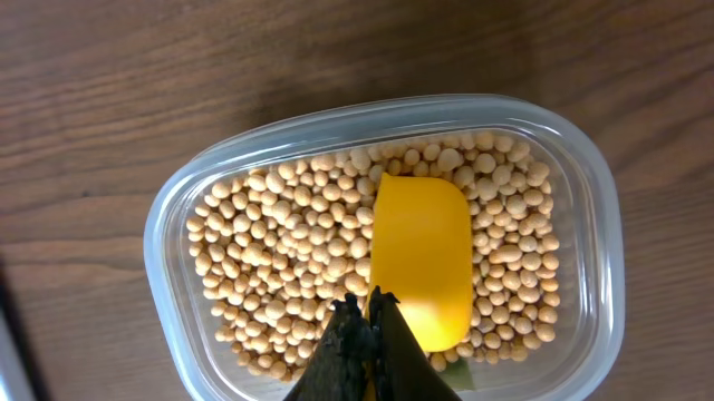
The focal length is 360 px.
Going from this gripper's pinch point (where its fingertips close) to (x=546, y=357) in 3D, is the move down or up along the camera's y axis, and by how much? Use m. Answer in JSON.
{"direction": "down", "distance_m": 0.025}

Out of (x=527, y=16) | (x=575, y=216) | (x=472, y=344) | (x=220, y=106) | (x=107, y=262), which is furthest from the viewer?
(x=107, y=262)

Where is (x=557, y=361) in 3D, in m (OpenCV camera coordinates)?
(0.075, 0.060, 0.131)

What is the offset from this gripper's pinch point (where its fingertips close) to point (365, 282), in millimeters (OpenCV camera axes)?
(5, -2, 46)

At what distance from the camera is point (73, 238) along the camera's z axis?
212mm

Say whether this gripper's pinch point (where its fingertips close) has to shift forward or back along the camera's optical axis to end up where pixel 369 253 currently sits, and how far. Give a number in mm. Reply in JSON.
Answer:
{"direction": "forward", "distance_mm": 49}

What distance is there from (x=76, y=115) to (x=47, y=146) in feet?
0.087

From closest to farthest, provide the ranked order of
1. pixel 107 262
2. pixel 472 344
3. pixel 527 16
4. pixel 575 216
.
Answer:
pixel 575 216, pixel 472 344, pixel 527 16, pixel 107 262

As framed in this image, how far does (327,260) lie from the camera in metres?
0.140

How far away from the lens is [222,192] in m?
0.133

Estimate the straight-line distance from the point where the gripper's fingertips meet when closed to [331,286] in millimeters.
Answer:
48

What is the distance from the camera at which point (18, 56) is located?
193mm

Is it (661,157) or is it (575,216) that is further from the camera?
(661,157)

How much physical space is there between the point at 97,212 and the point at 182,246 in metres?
0.111

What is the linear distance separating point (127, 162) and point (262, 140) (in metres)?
0.124

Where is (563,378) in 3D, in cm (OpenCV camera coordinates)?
(7.4, 6.4, 12.7)

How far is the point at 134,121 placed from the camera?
19.5cm

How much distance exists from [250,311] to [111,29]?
0.534 ft

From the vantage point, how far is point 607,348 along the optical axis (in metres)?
0.120

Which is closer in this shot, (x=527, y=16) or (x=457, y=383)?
(x=457, y=383)

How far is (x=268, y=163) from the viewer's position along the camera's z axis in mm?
130

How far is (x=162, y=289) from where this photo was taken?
0.130 metres

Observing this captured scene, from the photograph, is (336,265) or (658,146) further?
(658,146)

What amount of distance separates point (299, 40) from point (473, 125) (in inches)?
4.17

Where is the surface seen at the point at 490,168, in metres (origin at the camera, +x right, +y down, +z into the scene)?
(0.049, -0.011, 0.130)

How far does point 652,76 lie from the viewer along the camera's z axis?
169mm

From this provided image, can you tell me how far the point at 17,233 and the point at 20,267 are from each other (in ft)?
0.072
